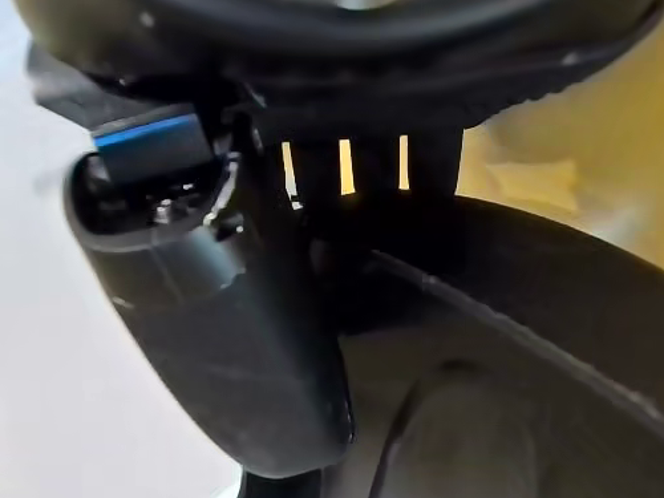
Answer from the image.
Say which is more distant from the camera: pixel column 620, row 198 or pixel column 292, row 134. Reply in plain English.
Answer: Checking pixel column 620, row 198 against pixel column 292, row 134, the farther from the camera turns out to be pixel column 620, row 198.
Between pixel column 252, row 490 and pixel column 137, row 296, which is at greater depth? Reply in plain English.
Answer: As for pixel column 252, row 490 and pixel column 137, row 296, the farther away is pixel column 252, row 490.
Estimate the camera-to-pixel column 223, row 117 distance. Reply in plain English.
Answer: Looking through the camera, pixel column 223, row 117 is about 64mm away.
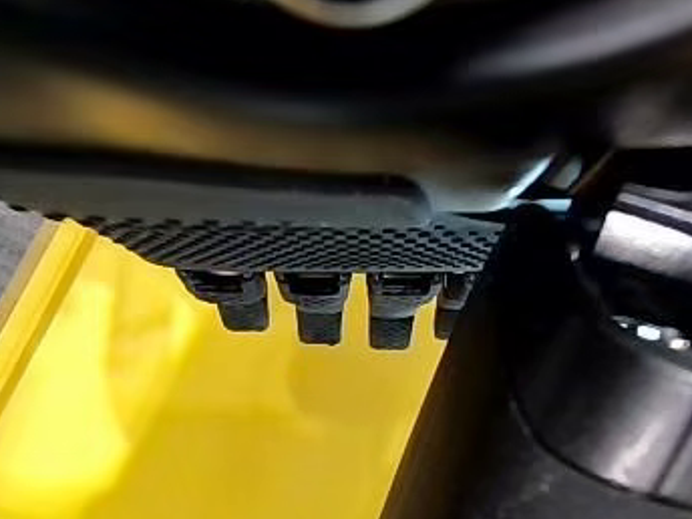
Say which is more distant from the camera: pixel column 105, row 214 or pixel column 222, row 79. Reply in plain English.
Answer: Checking pixel column 105, row 214 against pixel column 222, row 79, the farther from the camera turns out to be pixel column 105, row 214.
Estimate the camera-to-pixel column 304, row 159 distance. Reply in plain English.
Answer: Looking through the camera, pixel column 304, row 159 is about 61mm away.
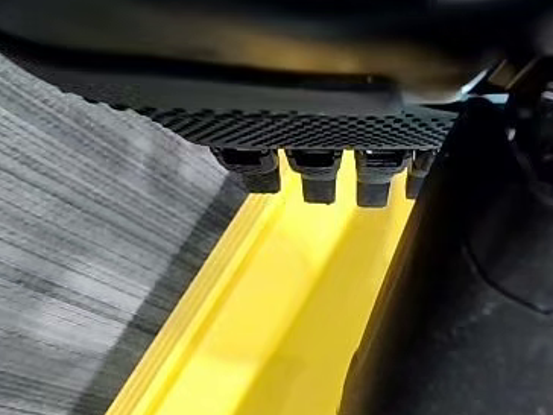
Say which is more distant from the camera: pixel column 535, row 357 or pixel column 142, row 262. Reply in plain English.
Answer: Checking pixel column 535, row 357 against pixel column 142, row 262, the farther from the camera turns out to be pixel column 142, row 262.
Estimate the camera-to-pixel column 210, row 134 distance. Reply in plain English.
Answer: Looking through the camera, pixel column 210, row 134 is about 97mm away.
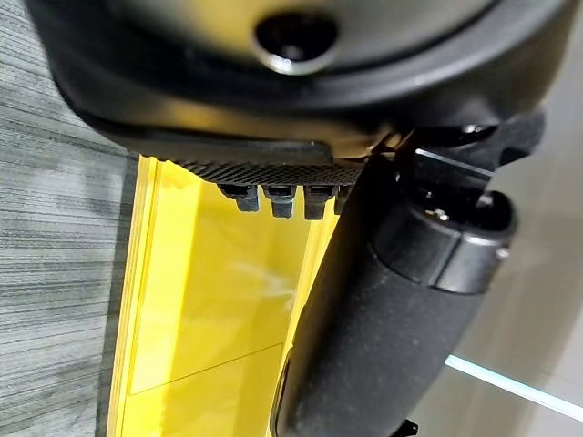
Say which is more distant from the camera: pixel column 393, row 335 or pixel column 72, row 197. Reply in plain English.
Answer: Checking pixel column 393, row 335 against pixel column 72, row 197, the farther from the camera turns out to be pixel column 72, row 197.
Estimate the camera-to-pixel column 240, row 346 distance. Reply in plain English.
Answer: Looking through the camera, pixel column 240, row 346 is about 711mm away.
